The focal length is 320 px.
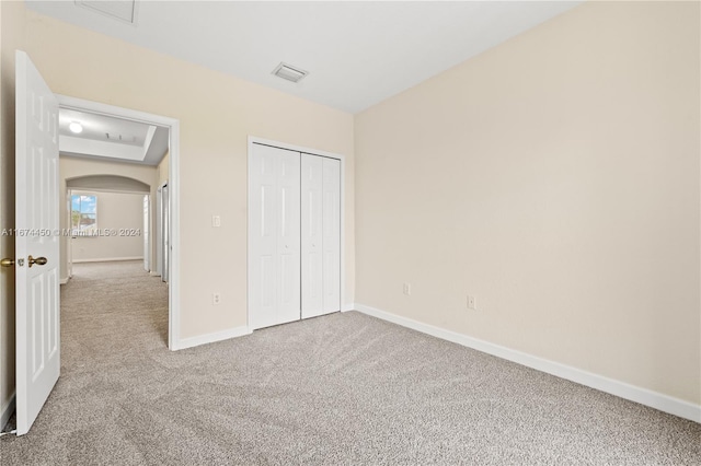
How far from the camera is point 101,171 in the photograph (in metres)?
6.68

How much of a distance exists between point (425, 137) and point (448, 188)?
0.64m

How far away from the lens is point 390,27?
8.07 feet

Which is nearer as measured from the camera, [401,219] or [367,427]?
[367,427]

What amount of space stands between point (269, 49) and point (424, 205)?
6.75ft

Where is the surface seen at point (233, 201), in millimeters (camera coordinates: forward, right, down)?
(3209, -1184, -317)

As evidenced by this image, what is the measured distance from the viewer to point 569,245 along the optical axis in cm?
229

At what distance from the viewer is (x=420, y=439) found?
1630mm

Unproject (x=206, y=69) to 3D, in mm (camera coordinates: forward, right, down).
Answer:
(3037, -1383, -1573)

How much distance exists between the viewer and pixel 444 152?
3148 mm

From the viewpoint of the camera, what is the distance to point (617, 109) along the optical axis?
2064 mm

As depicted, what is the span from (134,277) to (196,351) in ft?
17.6

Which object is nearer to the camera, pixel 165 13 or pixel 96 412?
pixel 96 412

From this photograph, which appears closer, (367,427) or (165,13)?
(367,427)

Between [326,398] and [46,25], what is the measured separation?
332 centimetres

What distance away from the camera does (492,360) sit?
8.62ft

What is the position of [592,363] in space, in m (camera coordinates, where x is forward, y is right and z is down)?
(2.20, 1.68, 0.91)

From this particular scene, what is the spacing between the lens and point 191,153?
2.95 meters

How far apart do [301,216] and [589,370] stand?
2996mm

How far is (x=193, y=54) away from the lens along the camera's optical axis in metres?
2.80

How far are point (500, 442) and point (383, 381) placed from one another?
2.73 ft

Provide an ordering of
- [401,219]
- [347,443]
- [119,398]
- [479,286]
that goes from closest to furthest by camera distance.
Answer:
[347,443]
[119,398]
[479,286]
[401,219]

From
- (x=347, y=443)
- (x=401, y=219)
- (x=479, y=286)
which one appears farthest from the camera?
(x=401, y=219)
